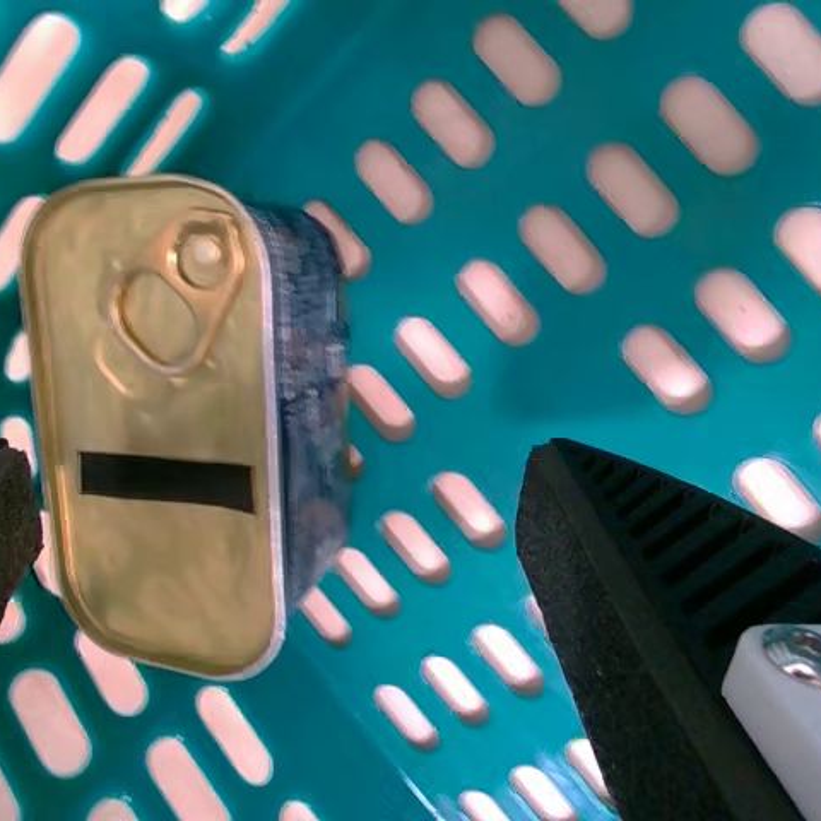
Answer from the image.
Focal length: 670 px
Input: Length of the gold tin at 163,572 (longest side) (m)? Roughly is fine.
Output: Roughly 0.10 metres at its longest.
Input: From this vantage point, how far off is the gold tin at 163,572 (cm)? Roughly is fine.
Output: It's 14 centimetres away.
